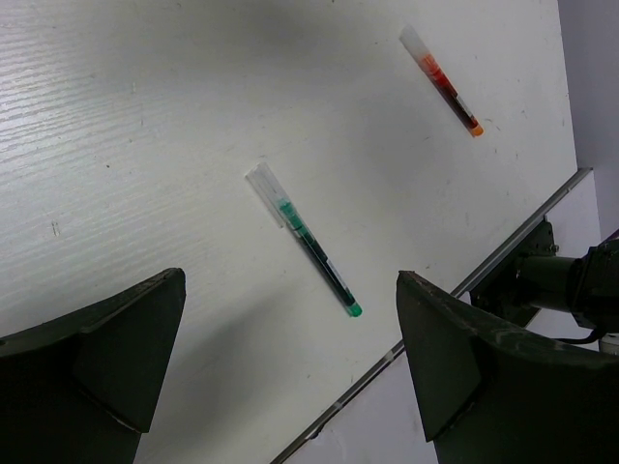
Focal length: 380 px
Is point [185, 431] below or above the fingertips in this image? below
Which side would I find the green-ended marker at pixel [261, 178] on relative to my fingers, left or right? left
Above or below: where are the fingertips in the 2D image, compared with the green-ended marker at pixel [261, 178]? below
